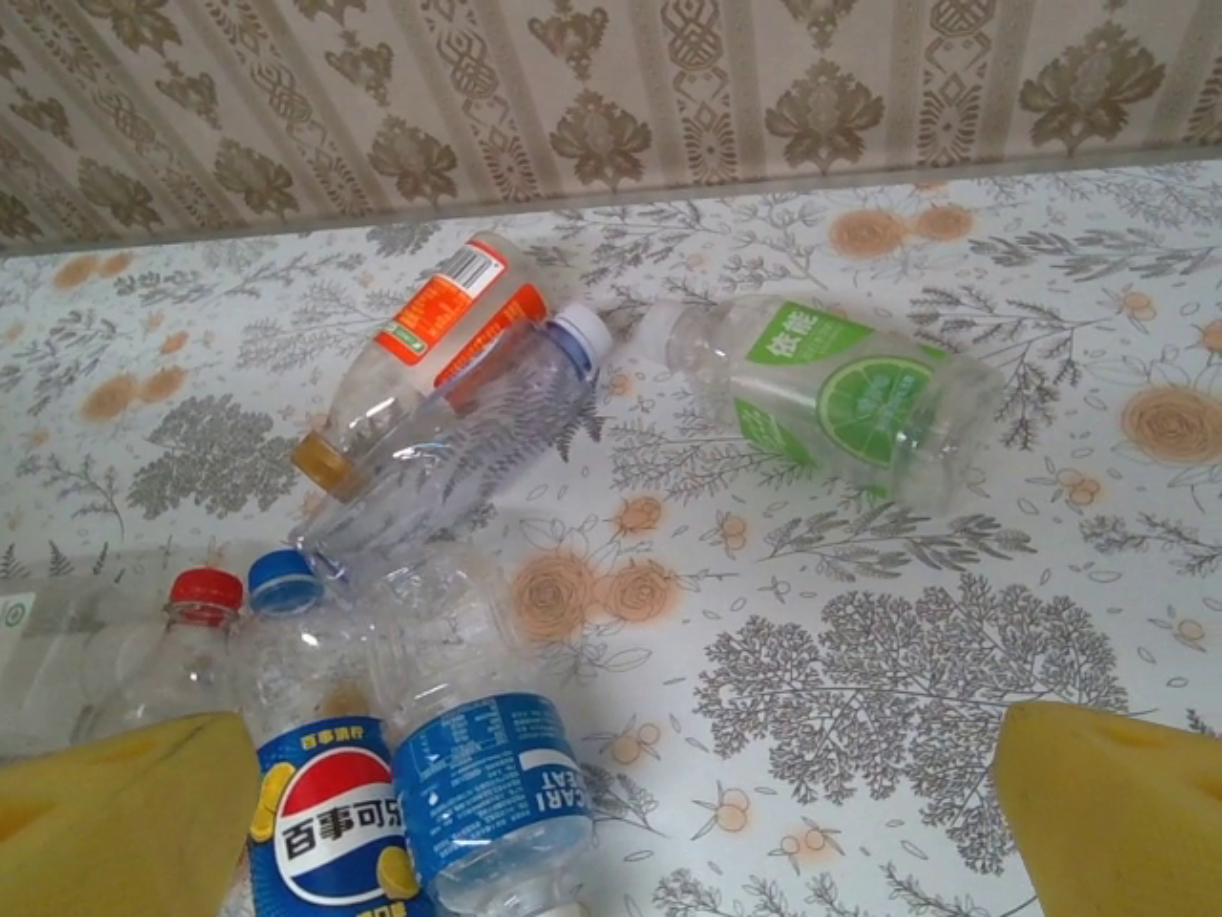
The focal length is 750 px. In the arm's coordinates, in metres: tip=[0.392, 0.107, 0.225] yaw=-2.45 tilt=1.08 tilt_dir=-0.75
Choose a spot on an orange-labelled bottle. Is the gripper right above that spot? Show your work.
Orange-labelled bottle: at (449, 316)
Where the gripper would land: (765, 900)
Error right in the picture ≈ -0.118 m
Error up in the picture ≈ 0.254 m
Picture right, in the arm's axes = (cos(yaw), sin(yaw)) = (cos(-2.45), sin(-2.45)) = (-0.770, -0.638)
Picture up, in the arm's axes = (-sin(yaw), cos(yaw)) = (0.638, -0.770)
Move = error right · picture right + error up · picture up = -0.118 · (-0.770, -0.638) + 0.254 · (0.638, -0.770) = (0.253, -0.120) m
Goal = tip + move = (0.392, 0.107) + (0.253, -0.120) = (0.645, -0.013) m
Distance to move = √(0.253² + (-0.120)²) = 0.280 m
Lined up (within 0.02 m)? 0.280 ≥ 0.02, so no
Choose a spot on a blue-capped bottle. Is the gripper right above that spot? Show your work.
Blue-capped bottle: at (291, 608)
Where the gripper would land: (765, 900)
Error right in the picture ≈ -0.191 m
Error up in the picture ≈ 0.117 m
Picture right, in the arm's axes = (cos(yaw), sin(yaw)) = (cos(-2.45), sin(-2.45)) = (-0.770, -0.638)
Picture up, in the arm's axes = (-sin(yaw), cos(yaw)) = (0.638, -0.770)
Move = error right · picture right + error up · picture up = -0.191 · (-0.770, -0.638) + 0.117 · (0.638, -0.770) = (0.222, 0.032) m
Goal = tip + move = (0.392, 0.107) + (0.222, 0.032) = (0.614, 0.139) m
Distance to move = √(0.222² + 0.032²) = 0.224 m
Lined up (within 0.02 m)? 0.224 ≥ 0.02, so no
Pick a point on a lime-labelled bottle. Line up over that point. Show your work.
Lime-labelled bottle: at (850, 392)
Where the gripper would land: (765, 900)
Error right in the picture ≈ 0.060 m
Error up in the picture ≈ 0.167 m
Picture right, in the arm's axes = (cos(yaw), sin(yaw)) = (cos(-2.45), sin(-2.45)) = (-0.770, -0.638)
Picture up, in the arm's axes = (-sin(yaw), cos(yaw)) = (0.638, -0.770)
Move = error right · picture right + error up · picture up = 0.060 · (-0.770, -0.638) + 0.167 · (0.638, -0.770) = (0.060, -0.167) m
Goal = tip + move = (0.392, 0.107) + (0.060, -0.167) = (0.452, -0.060) m
Distance to move = √(0.060² + (-0.167)²) = 0.177 m
Already lined up (within 0.02 m)? 0.177 ≥ 0.02, so no
